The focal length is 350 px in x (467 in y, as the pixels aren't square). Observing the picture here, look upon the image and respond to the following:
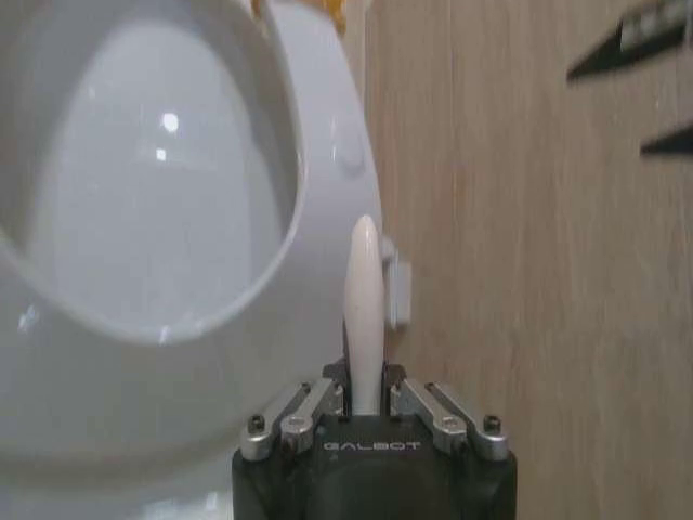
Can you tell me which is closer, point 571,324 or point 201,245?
point 201,245

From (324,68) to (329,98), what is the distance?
26 millimetres

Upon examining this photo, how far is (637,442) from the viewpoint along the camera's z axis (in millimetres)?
402

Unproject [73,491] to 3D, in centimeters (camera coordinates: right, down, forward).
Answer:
(-17.3, 10.6, 21.7)

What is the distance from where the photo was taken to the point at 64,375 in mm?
192

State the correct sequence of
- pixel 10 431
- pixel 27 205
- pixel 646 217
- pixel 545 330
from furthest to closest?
1. pixel 545 330
2. pixel 646 217
3. pixel 27 205
4. pixel 10 431

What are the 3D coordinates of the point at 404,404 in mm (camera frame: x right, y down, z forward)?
(24, 45, 151)

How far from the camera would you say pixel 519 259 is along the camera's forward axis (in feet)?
1.744

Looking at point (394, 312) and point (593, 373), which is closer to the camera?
point (593, 373)

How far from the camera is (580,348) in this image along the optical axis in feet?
1.494

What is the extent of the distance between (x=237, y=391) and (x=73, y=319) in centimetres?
10.6

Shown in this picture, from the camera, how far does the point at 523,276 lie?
0.524 meters

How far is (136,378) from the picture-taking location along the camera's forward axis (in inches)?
8.38

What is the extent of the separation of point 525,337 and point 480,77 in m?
0.343

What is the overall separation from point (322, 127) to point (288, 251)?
0.099 m

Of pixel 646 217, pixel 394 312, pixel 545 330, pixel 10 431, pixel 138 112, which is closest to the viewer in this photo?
pixel 10 431

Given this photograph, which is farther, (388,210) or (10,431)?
(388,210)

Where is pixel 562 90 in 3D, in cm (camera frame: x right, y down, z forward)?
(30.6, -18.8, 49.7)

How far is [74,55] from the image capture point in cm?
28.6

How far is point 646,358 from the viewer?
40.0 cm

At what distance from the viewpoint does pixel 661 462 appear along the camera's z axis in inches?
15.13

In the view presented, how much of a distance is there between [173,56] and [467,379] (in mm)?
537

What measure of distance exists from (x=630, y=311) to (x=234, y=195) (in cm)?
46.6
